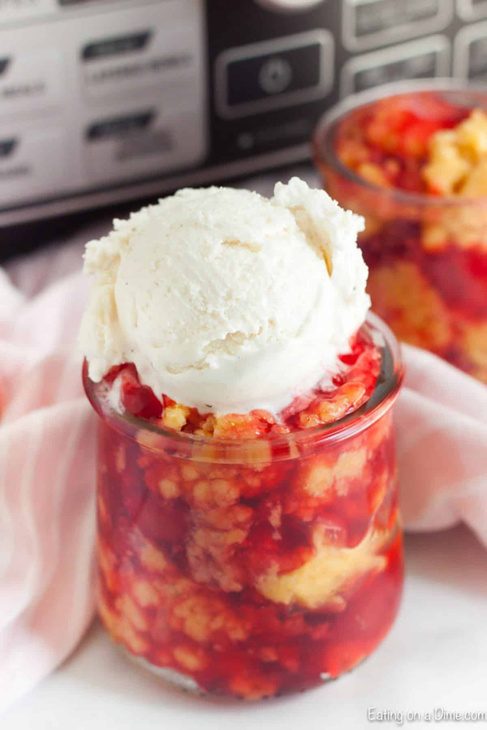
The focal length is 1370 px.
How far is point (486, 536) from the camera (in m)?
0.37
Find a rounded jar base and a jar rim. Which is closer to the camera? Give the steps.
Rounded jar base: pixel (199, 691), depth: about 33.3 cm
Jar rim: pixel (277, 441), depth: about 30.0 cm
Compare the depths: 30.0 < 33.3
Closer to the camera: jar rim
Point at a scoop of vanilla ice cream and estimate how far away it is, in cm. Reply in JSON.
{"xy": [226, 295], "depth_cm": 30.1}
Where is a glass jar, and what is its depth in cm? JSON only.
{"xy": [250, 546], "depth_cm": 31.1}
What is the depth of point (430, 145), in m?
0.43
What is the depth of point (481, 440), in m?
0.36
